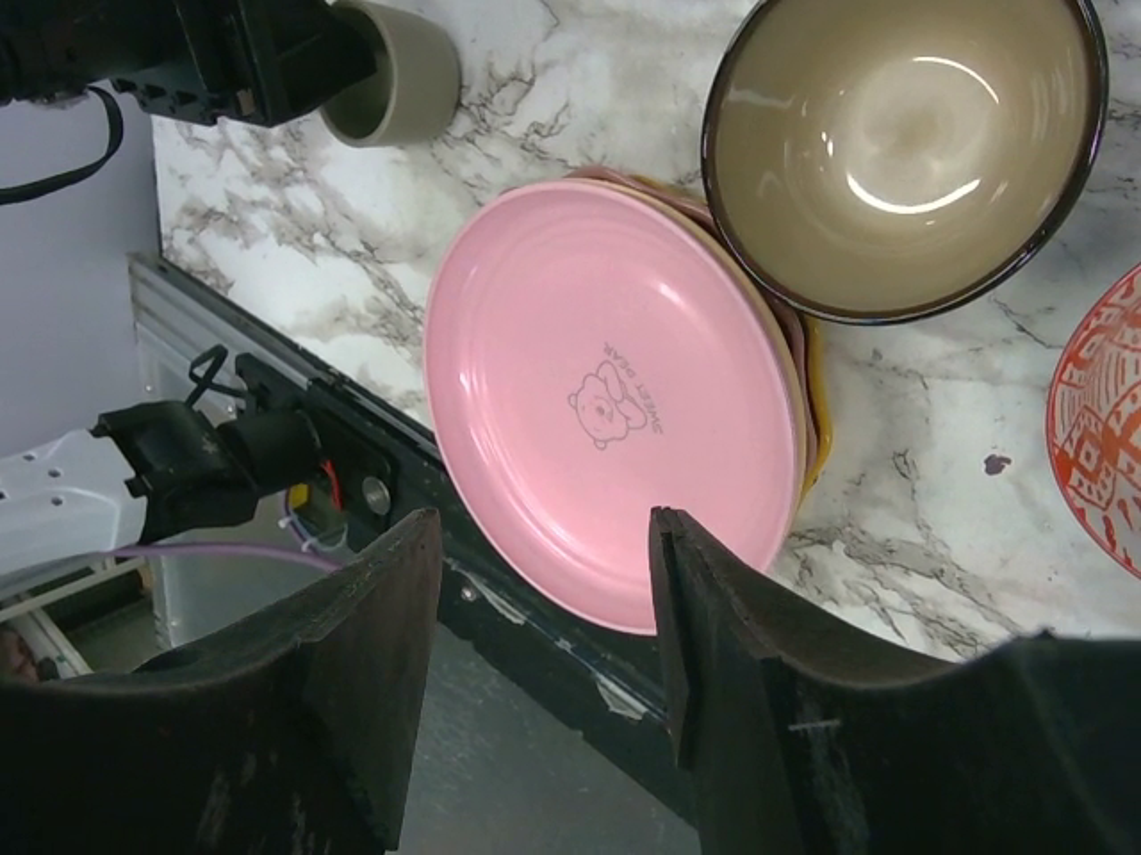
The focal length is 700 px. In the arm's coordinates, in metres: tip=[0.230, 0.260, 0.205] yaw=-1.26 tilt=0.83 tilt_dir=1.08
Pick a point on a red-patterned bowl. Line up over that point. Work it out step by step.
Red-patterned bowl: pixel (1095, 390)
Where the gripper would land: (776, 398)
Gap right in the picture ≈ 0.089 m
Gap up in the picture ≈ 0.008 m
Picture right, in the arm's axes = (cos(yaw), sin(yaw)) = (cos(-1.26), sin(-1.26)) = (0.306, -0.952)
Picture up, in the arm's axes = (-sin(yaw), cos(yaw)) = (0.952, 0.306)
Move = gap right · picture right + gap up · picture up = 0.089 · (0.306, -0.952) + 0.008 · (0.952, 0.306) = (0.035, -0.082) m
New position = tip + move = (0.230, 0.260) + (0.035, -0.082) = (0.265, 0.178) m
Distance to move = √(0.035² + (-0.082)²) = 0.089 m
Already lined up (within 0.02 m)? 0.089 ≥ 0.02, so no
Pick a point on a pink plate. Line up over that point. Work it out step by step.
Pink plate: pixel (603, 374)
Where the gripper would land: (776, 398)
Gap right in the picture ≈ -0.088 m
Gap up in the picture ≈ -0.007 m (as if seen from straight overhead; perspective puts the point's pixel above the landing spot)
Picture right, in the arm's axes = (cos(yaw), sin(yaw)) = (cos(-1.26), sin(-1.26)) = (0.306, -0.952)
Picture up, in the arm's axes = (-sin(yaw), cos(yaw)) = (0.952, 0.306)
Move = gap right · picture right + gap up · picture up = -0.088 · (0.306, -0.952) + (-0.007) · (0.952, 0.306) = (-0.034, 0.082) m
New position = tip + move = (0.230, 0.260) + (-0.034, 0.082) = (0.196, 0.342) m
Distance to move = √((-0.034)² + 0.082²) = 0.089 m
Already lined up (within 0.02 m)? 0.089 ≥ 0.02, so no
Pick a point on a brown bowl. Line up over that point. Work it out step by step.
Brown bowl: pixel (901, 146)
Where the gripper would land: (776, 398)
Gap right in the picture ≈ 0.018 m
Gap up in the picture ≈ 0.083 m
Picture right, in the arm's axes = (cos(yaw), sin(yaw)) = (cos(-1.26), sin(-1.26)) = (0.306, -0.952)
Picture up, in the arm's axes = (-sin(yaw), cos(yaw)) = (0.952, 0.306)
Move = gap right · picture right + gap up · picture up = 0.018 · (0.306, -0.952) + 0.083 · (0.952, 0.306) = (0.085, 0.008) m
New position = tip + move = (0.230, 0.260) + (0.085, 0.008) = (0.315, 0.268) m
Distance to move = √(0.085² + 0.008²) = 0.085 m
Already lined up (within 0.02 m)? 0.085 ≥ 0.02, so no
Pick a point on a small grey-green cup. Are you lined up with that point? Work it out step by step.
Small grey-green cup: pixel (402, 105)
Where the gripper would land: (776, 398)
Gap right in the picture ≈ -0.198 m
Gap up in the picture ≈ 0.112 m
Picture right, in the arm's axes = (cos(yaw), sin(yaw)) = (cos(-1.26), sin(-1.26)) = (0.306, -0.952)
Picture up, in the arm's axes = (-sin(yaw), cos(yaw)) = (0.952, 0.306)
Move = gap right · picture right + gap up · picture up = -0.198 · (0.306, -0.952) + 0.112 · (0.952, 0.306) = (0.046, 0.223) m
New position = tip + move = (0.230, 0.260) + (0.046, 0.223) = (0.276, 0.483) m
Distance to move = √(0.046² + 0.223²) = 0.228 m
Lined up (within 0.02 m)? 0.228 ≥ 0.02, so no
